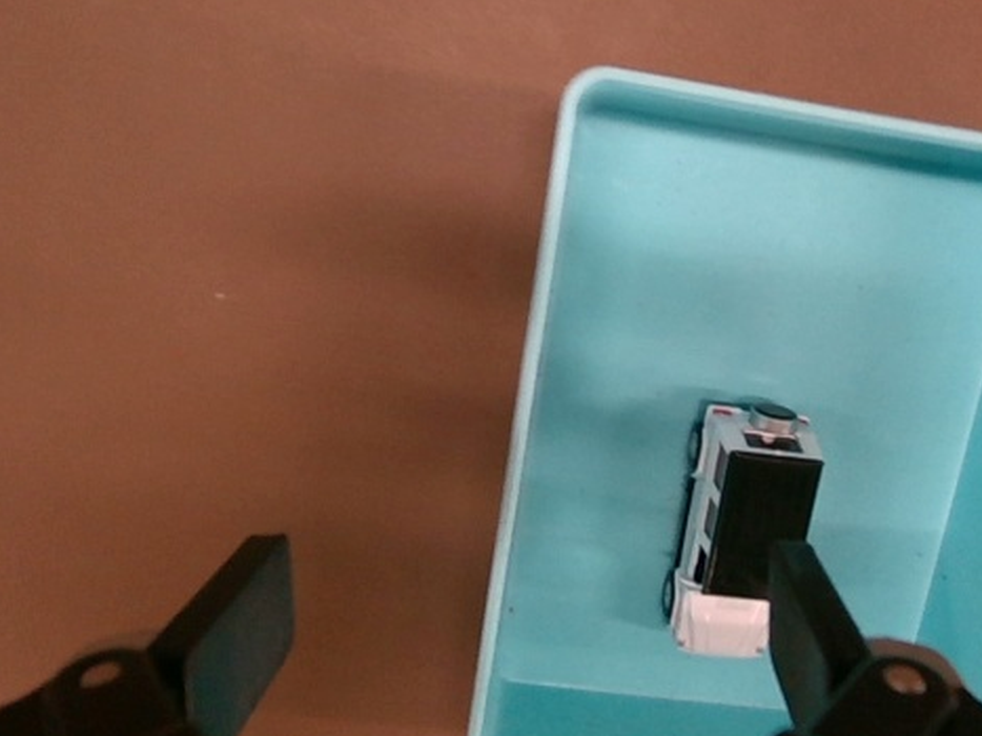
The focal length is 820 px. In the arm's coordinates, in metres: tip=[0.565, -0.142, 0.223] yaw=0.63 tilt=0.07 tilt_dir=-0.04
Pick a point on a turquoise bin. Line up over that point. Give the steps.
Turquoise bin: pixel (880, 120)
Where the gripper would land: (538, 377)
Offset right in the picture ≈ 0.117 m
Offset up in the picture ≈ 0.089 m
Picture right, in the arm's axes = (cos(yaw), sin(yaw)) = (cos(0.63), sin(0.63)) = (0.808, 0.589)
Picture up, in the arm's axes = (-sin(yaw), cos(yaw)) = (-0.589, 0.808)
Move = offset right × picture right + offset up × picture up = 0.117 × (0.808, 0.589) + 0.089 × (-0.589, 0.808) = (0.042, 0.141) m
Goal = tip + move = (0.565, -0.142) + (0.042, 0.141) = (0.607, -0.001) m
Distance to move = √(0.042² + 0.141²) = 0.147 m
Already lined up (within 0.02 m)? 0.147 ≥ 0.02, so no
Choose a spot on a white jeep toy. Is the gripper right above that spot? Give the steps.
White jeep toy: pixel (751, 526)
Where the gripper would land: (538, 377)
Offset right in the picture ≈ 0.091 m
Offset up in the picture ≈ -0.085 m
Picture right, in the arm's axes = (cos(yaw), sin(yaw)) = (cos(0.63), sin(0.63)) = (0.808, 0.589)
Picture up, in the arm's axes = (-sin(yaw), cos(yaw)) = (-0.589, 0.808)
Move = offset right × picture right + offset up × picture up = 0.091 × (0.808, 0.589) + (-0.085) × (-0.589, 0.808) = (0.124, -0.015) m
Goal = tip + move = (0.565, -0.142) + (0.124, -0.015) = (0.689, -0.157) m
Distance to move = √(0.124² + (-0.015)²) = 0.125 m
Lined up (within 0.02 m)? 0.125 ≥ 0.02, so no
